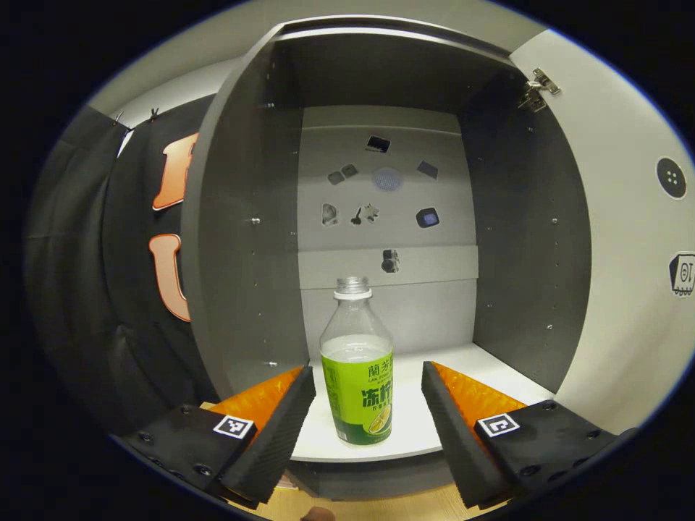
Depth reading at point <554, 291>, in cm? Digits only. 21.3
Is the bottle at pixel <357, 365> less than 30 centimeters from the camera? yes
Give the depth of point <330, 283> relative to the camera. Give it in cm. Digits only. 41.5
